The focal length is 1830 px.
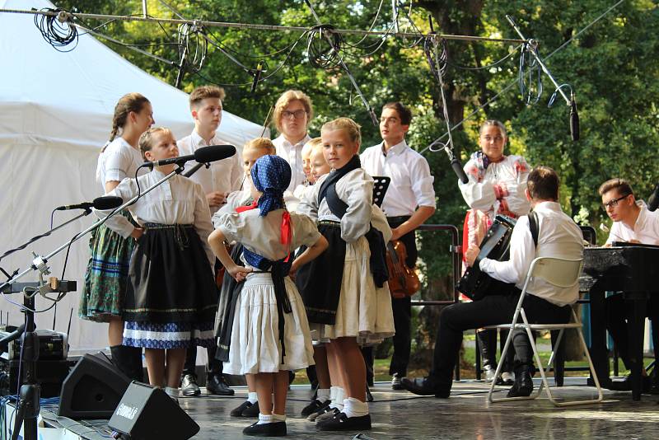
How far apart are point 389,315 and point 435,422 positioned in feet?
1.97

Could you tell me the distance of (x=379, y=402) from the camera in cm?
1087

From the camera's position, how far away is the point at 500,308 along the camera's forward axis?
1071cm

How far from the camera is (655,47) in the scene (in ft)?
83.3

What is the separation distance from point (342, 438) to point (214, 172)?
13.0 ft

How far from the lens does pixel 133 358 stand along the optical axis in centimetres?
1071

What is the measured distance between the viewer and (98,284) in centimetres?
1011

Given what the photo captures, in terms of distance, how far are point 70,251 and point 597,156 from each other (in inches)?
480

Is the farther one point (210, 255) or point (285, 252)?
point (210, 255)

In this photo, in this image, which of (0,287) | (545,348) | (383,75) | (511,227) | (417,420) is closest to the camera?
(0,287)

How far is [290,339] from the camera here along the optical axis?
8330mm

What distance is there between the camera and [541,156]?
989 inches

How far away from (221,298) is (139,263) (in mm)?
1116

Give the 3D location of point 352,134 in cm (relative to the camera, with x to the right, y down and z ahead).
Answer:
(11, -42, 897)

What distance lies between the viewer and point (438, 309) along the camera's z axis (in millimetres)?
27998

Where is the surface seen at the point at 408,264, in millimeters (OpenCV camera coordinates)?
(508, 284, 11833)

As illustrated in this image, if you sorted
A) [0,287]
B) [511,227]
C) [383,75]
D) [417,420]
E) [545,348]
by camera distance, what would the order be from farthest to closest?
[545,348] > [383,75] > [511,227] > [417,420] > [0,287]

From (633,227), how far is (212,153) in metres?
5.15

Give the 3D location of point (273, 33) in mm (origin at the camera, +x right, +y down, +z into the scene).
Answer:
(-921, -3090, 30363)

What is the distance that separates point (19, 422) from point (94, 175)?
299 inches

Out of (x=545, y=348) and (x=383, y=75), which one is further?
(x=545, y=348)

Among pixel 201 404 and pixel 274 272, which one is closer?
pixel 274 272

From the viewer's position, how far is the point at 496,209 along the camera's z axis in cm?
1278
